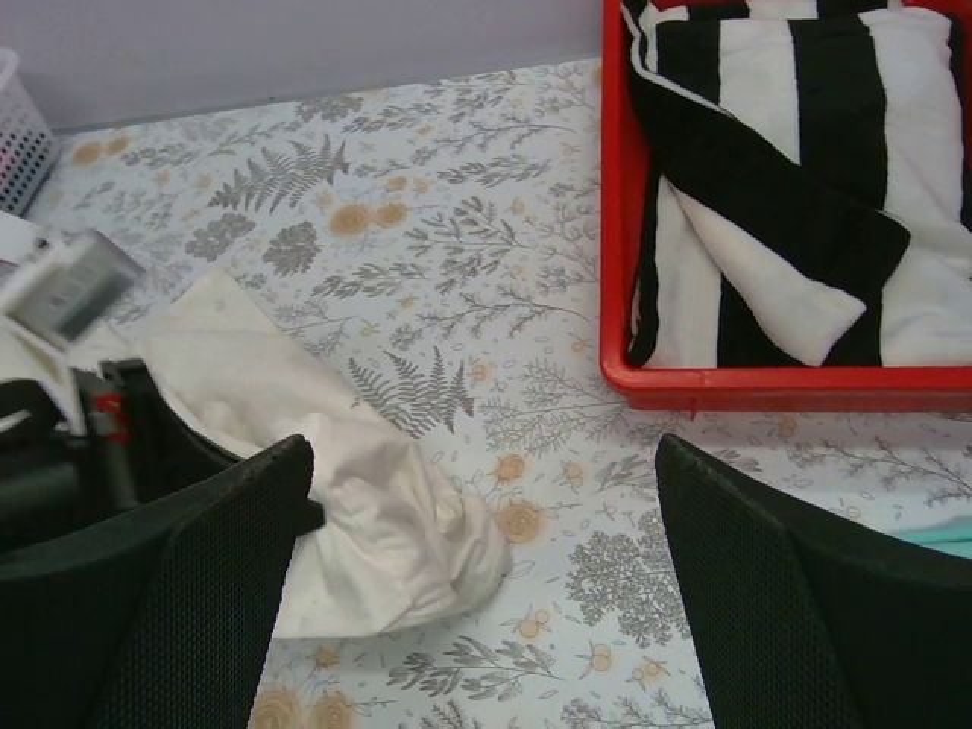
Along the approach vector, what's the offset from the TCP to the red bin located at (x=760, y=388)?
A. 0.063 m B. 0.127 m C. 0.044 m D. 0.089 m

B

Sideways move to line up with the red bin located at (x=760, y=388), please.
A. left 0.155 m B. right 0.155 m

B

